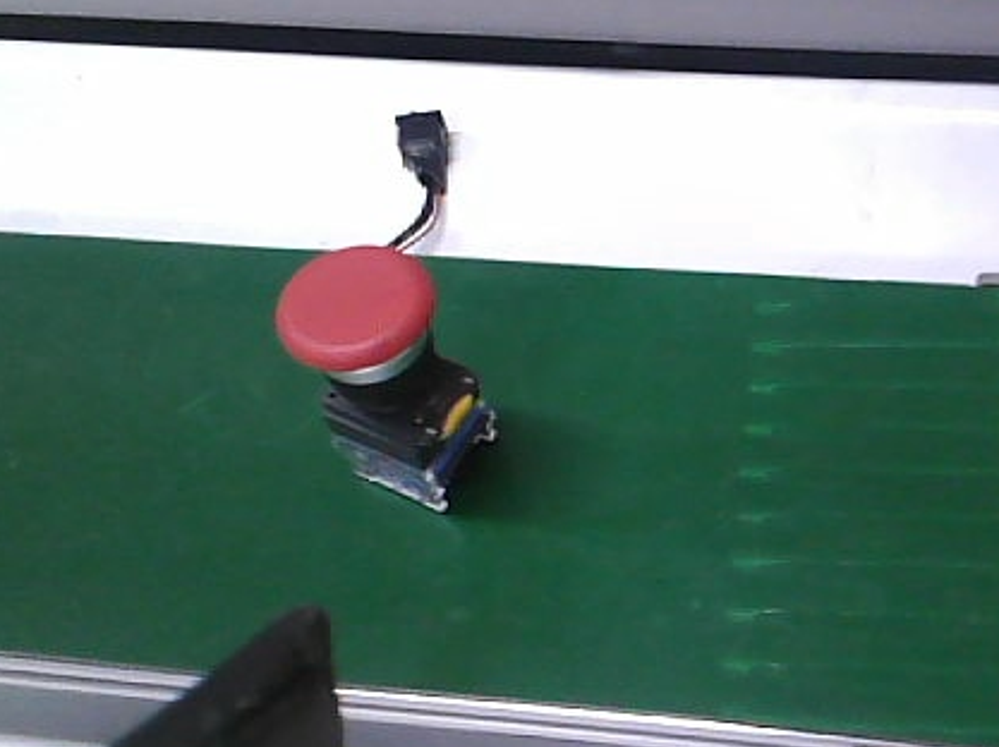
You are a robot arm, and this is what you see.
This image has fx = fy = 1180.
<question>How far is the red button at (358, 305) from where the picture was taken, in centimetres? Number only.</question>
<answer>28.8</answer>
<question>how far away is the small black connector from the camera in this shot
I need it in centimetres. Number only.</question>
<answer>51.0</answer>
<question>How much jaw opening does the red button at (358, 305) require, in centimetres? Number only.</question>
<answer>3.8</answer>
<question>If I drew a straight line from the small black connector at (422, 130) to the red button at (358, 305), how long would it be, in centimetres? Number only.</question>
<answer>24.0</answer>
